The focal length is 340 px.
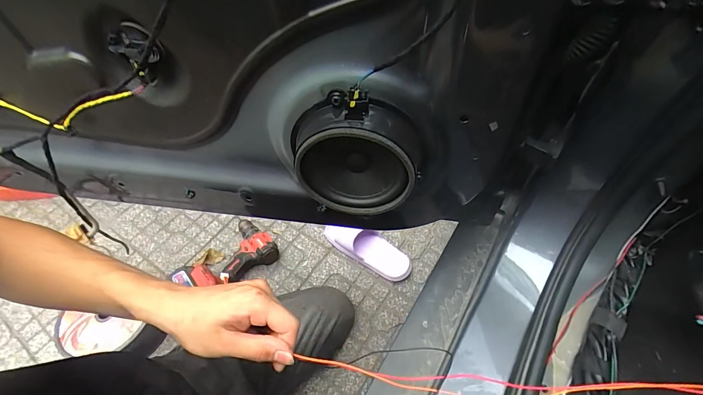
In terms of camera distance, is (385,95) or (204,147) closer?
(385,95)

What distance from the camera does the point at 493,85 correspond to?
28.0 cm

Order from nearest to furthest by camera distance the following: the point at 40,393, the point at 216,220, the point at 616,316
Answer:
1. the point at 40,393
2. the point at 616,316
3. the point at 216,220

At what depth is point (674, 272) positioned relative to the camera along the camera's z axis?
0.414 metres

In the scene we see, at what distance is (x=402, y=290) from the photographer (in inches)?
33.84

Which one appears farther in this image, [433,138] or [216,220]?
[216,220]

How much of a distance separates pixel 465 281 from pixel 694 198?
0.298 meters

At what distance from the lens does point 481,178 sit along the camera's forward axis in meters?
0.377

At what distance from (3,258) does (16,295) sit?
0.042 metres

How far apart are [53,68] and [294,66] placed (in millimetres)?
295

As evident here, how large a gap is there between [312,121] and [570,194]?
0.320 m

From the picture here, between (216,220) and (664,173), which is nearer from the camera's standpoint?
(664,173)

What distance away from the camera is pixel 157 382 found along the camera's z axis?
42.3 centimetres

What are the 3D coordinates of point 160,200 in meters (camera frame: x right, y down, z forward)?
(-0.282, 0.005, 0.505)

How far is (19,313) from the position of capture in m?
0.877

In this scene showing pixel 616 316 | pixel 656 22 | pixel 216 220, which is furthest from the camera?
pixel 216 220

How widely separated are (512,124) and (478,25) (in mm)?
115

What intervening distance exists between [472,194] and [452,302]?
8.33 inches

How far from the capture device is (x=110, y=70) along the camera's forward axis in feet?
1.207

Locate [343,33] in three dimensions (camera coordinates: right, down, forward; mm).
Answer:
(-7, -136, 281)

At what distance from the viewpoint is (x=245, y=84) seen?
323 mm

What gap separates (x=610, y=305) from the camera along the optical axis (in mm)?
404

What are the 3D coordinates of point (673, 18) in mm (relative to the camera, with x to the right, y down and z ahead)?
(247, -137, 254)
